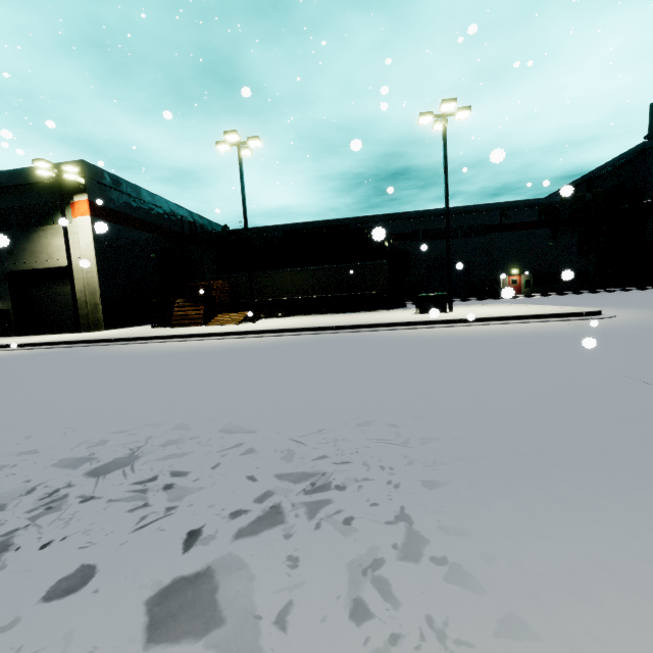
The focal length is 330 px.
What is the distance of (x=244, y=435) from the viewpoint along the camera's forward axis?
11.2 feet

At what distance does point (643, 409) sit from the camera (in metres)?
3.39

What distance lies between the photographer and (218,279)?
27.3m

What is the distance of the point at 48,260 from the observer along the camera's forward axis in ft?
71.8

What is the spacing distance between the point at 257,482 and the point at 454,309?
18.2 metres

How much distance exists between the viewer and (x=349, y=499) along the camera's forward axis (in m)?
2.22

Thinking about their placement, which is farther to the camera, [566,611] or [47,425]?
[47,425]

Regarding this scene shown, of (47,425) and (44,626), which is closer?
(44,626)

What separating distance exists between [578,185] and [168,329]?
188ft

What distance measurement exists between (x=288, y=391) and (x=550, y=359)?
474 centimetres

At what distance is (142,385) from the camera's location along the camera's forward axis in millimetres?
6090

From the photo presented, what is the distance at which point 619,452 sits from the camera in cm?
259

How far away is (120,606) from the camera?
152 cm

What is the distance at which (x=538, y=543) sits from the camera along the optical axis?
1733 mm

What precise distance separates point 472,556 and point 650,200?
1979 inches

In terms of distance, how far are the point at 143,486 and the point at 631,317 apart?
15.1 m

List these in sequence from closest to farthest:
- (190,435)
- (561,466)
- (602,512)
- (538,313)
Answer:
1. (602,512)
2. (561,466)
3. (190,435)
4. (538,313)

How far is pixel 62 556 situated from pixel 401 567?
74.5 inches

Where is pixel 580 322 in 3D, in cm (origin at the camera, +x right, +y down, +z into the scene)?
(852, -12, 1097)

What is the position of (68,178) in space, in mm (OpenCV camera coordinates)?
(-16040, -9243, 20328)

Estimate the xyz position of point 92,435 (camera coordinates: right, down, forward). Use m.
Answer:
(-2.66, 1.24, 3.71)

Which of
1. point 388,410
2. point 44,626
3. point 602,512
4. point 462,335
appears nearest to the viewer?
point 44,626
